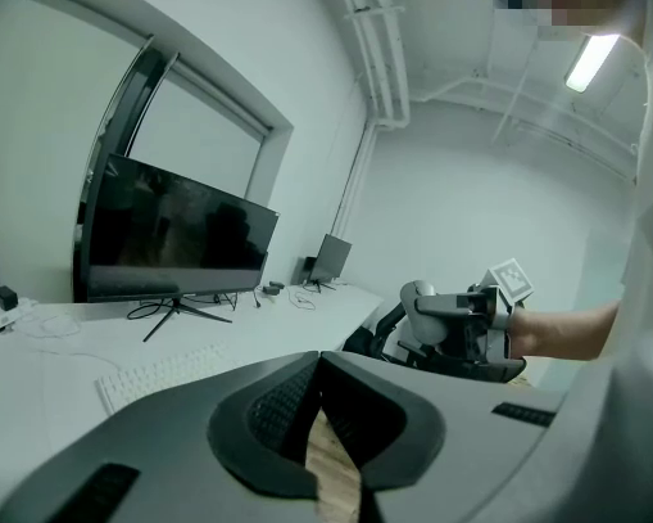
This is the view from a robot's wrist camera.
For this image, determine the depth of the surface at (361, 270). 216 cm
From the camera's viewpoint, is the surface at (145, 180) closer in than the surface at (454, 177)? Yes
Estimate how far from the lens the surface at (438, 361) is. 130 cm
what is distance of the surface at (341, 131) to the camera 149 cm
What's the extra depth of the surface at (448, 252) beyond the surface at (270, 251)? 66 cm
